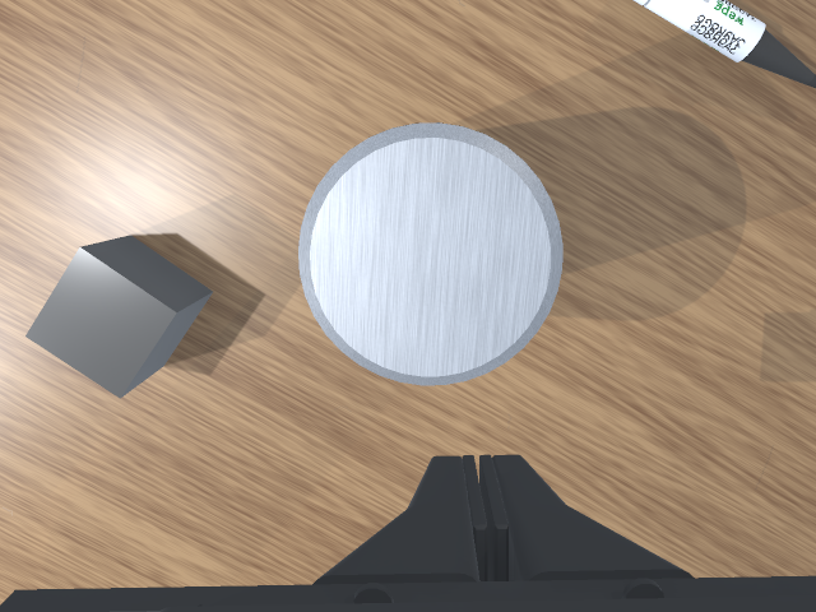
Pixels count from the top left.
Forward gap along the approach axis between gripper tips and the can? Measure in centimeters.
~5.8 cm
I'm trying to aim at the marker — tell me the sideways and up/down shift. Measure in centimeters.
Right 11.0 cm and up 11.6 cm
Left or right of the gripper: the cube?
Left
